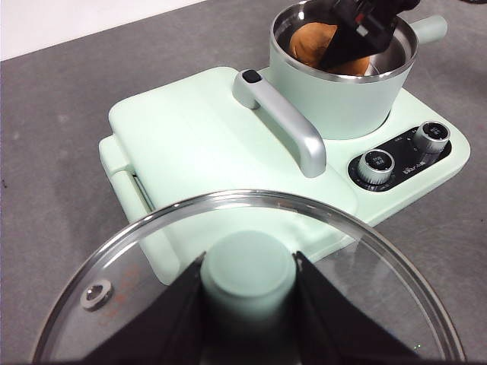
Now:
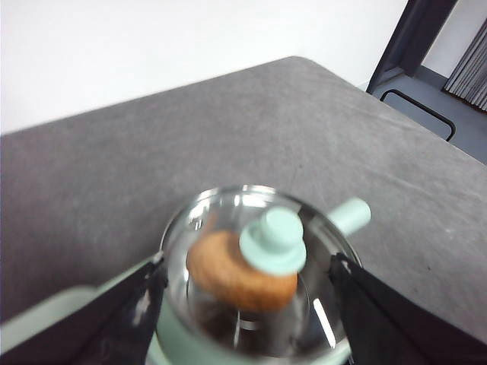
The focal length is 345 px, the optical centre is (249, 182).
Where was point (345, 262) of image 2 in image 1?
on the gripper
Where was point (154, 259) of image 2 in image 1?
on the gripper
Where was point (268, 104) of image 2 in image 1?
out of view
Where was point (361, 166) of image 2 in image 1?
[465, 30]
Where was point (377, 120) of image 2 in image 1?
out of view
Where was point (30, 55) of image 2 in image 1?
out of view
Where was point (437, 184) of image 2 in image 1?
out of view
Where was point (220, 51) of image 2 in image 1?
out of view
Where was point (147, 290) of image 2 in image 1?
on the gripper
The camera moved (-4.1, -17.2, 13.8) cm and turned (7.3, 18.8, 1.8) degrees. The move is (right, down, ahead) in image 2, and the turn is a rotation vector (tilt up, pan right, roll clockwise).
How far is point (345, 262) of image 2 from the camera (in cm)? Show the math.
Match in image 1: it moves with the camera, so can't triangulate
Estimated depth ~ 10.9 cm
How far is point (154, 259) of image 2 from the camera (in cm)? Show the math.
Match in image 1: it moves with the camera, so can't triangulate
Estimated depth ~ 11.6 cm
